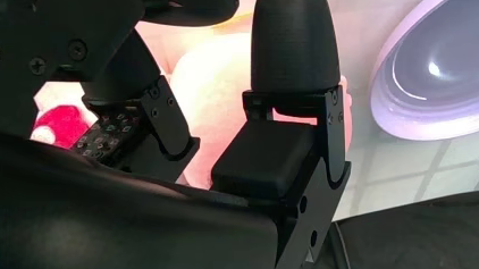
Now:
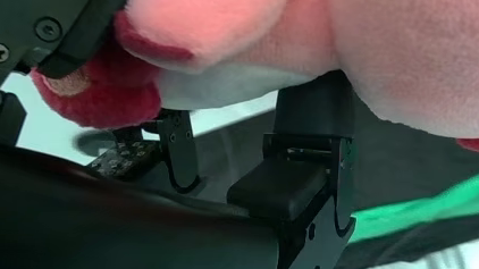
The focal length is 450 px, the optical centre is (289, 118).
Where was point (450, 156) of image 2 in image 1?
out of view
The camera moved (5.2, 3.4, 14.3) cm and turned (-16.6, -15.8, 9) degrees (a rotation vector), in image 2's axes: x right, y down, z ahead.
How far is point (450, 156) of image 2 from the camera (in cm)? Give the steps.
Match in image 1: out of view, so can't triangulate
Depth by eye ≈ 77.0 cm
